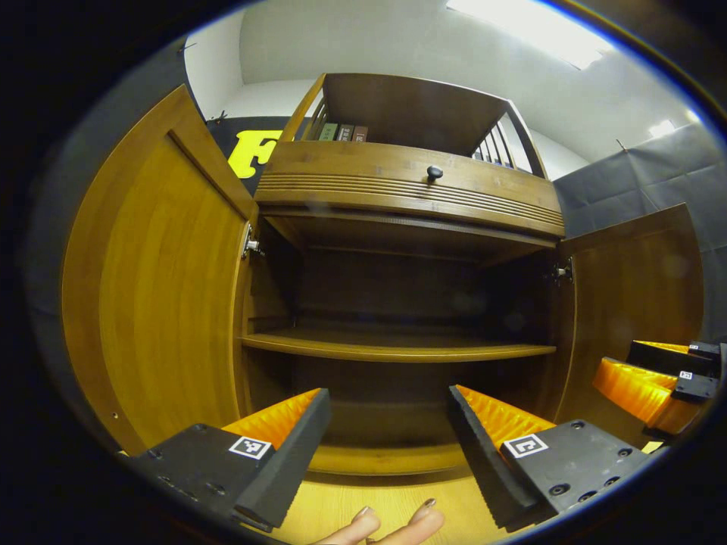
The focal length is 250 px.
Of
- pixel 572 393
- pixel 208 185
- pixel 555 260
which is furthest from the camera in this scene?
pixel 555 260

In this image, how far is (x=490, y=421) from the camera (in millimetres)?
89

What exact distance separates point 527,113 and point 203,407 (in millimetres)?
2849

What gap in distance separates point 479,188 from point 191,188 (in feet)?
1.353

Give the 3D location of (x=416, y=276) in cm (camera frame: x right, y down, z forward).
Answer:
(14.8, 1.3, 66.1)

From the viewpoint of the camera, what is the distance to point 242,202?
0.284 meters

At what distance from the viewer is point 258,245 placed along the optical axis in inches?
14.49

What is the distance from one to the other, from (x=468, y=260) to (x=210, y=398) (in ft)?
2.171

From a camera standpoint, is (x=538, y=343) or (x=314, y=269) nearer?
(x=538, y=343)

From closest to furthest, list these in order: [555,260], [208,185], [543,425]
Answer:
1. [543,425]
2. [208,185]
3. [555,260]

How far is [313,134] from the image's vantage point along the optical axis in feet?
1.881

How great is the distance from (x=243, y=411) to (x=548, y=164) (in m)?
2.635

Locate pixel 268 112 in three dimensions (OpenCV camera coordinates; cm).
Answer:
(-55.7, -100.5, 99.2)

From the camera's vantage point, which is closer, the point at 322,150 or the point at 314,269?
the point at 322,150

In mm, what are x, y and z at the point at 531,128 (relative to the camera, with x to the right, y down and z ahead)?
(1672, -1717, 1604)

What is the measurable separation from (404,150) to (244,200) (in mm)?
285

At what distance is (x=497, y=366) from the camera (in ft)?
1.715

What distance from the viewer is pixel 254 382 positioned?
336mm

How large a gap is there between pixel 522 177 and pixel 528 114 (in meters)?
2.243

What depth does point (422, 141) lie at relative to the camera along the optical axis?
78.1cm

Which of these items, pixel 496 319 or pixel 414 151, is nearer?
pixel 414 151

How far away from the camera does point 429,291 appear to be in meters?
0.657

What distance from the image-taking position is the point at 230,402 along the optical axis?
0.247m
